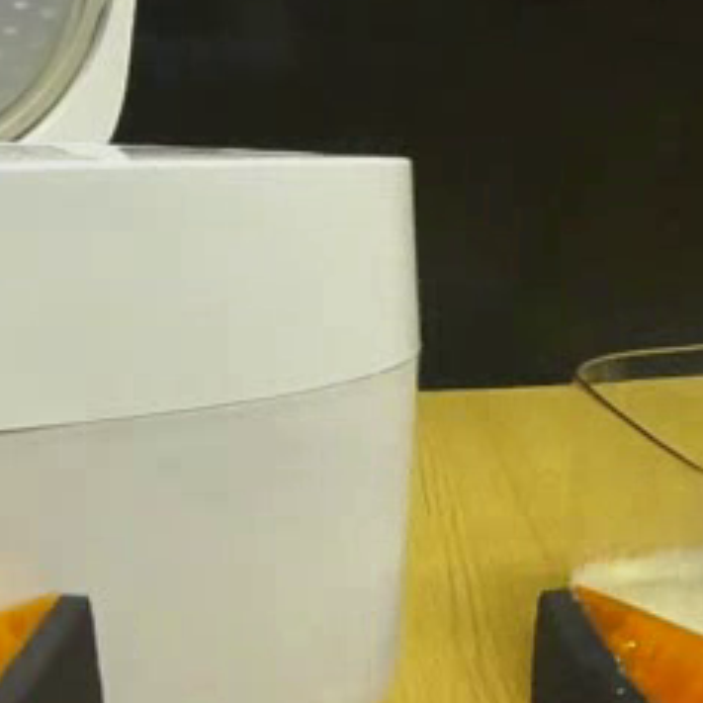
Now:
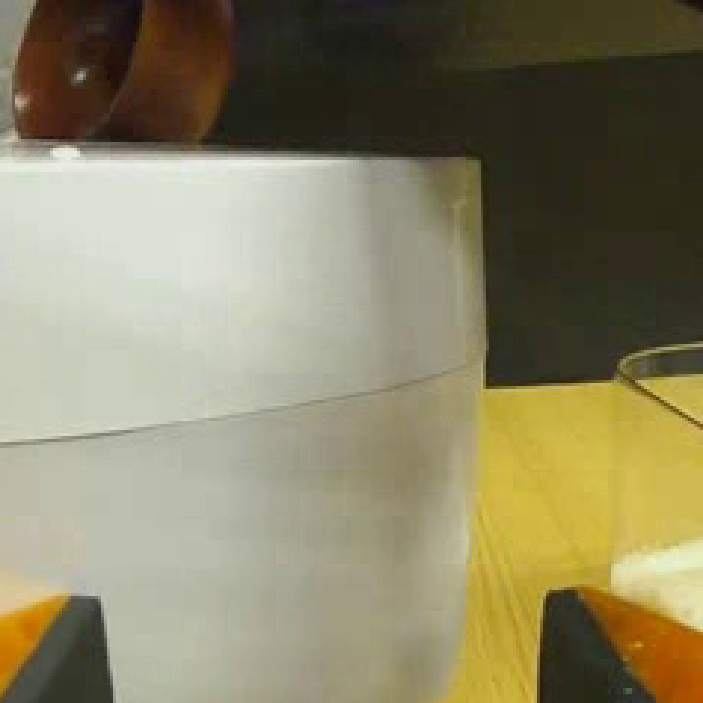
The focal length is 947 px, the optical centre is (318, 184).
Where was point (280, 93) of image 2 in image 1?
[257, 94]
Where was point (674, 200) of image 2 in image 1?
[664, 201]
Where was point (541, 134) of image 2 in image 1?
[528, 135]
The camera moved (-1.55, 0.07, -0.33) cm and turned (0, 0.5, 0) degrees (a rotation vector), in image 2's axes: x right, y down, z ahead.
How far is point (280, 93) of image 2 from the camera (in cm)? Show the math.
Same point in image 1: (257, 94)
Lens distortion: too large to triangulate
Depth by eye ≈ 59.6 cm
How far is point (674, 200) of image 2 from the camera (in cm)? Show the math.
Same point in image 1: (664, 201)
Lens distortion: too large to triangulate
Depth by eye ≈ 63.2 cm
